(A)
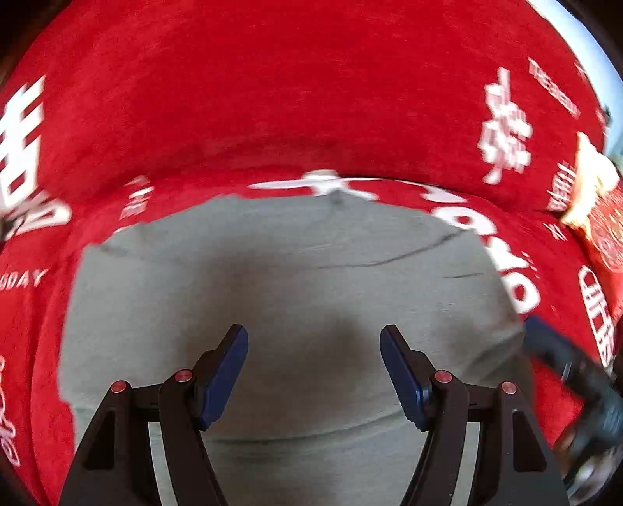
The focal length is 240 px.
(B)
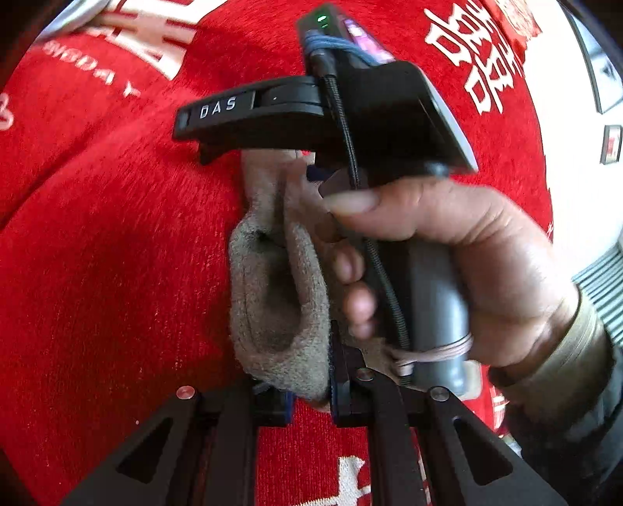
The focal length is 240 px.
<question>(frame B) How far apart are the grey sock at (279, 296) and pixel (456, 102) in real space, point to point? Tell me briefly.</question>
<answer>The segment joining the grey sock at (279, 296) and pixel (456, 102) has a length of 440 millimeters.</answer>
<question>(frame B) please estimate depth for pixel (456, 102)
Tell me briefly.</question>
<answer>Pixel (456, 102) appears at a camera distance of 292 millimeters.</answer>
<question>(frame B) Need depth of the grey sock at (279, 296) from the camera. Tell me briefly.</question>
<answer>The range from the camera to the grey sock at (279, 296) is 110 millimeters.</answer>
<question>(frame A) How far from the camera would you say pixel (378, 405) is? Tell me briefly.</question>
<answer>The camera is separated from pixel (378, 405) by 143 millimeters.</answer>
